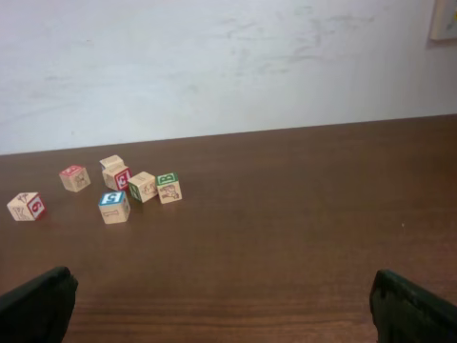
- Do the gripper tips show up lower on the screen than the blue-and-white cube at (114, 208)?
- yes
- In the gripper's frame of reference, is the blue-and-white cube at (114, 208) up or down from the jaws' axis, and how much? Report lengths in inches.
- 5.4 inches down
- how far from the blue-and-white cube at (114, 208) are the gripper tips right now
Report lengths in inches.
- approximately 13.1 inches
